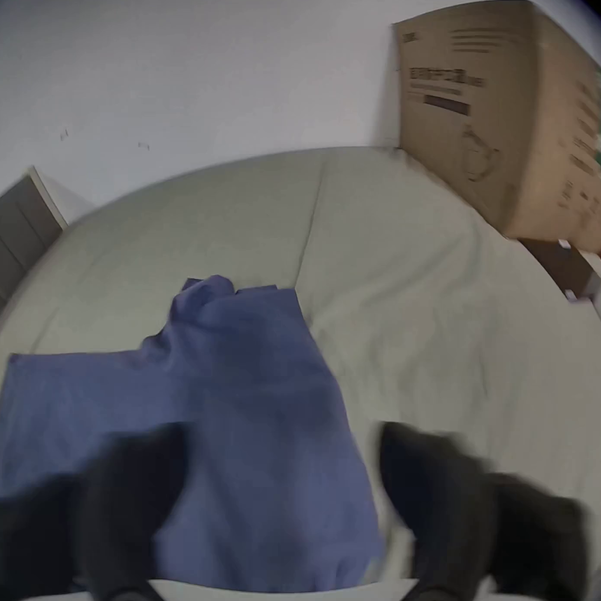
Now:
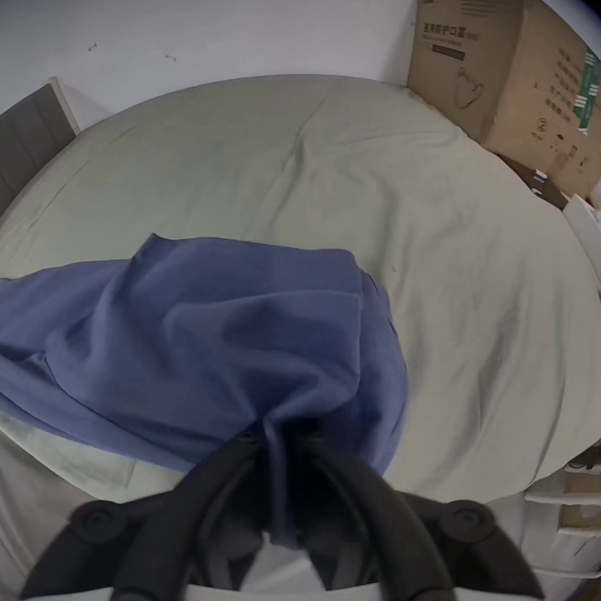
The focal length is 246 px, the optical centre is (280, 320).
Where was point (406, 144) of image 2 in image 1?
[433, 306]
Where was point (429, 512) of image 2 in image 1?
on the gripper
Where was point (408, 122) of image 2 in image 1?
[427, 238]
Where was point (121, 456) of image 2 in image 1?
out of view
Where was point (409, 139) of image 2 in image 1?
[435, 289]
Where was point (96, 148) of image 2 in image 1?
[69, 279]
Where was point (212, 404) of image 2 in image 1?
out of view
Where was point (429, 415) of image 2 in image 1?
out of view
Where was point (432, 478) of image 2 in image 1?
out of view
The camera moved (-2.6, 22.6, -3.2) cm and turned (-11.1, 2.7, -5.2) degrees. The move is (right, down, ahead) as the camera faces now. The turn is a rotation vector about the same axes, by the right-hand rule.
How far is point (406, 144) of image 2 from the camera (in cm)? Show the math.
In image 1: (433, 306)
Lens distortion: too large to triangulate
Depth by eye ~ 28.8 cm
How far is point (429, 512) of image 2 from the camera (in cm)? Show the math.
In image 1: it moves with the camera, so can't triangulate
Depth by eye ~ 4.6 cm
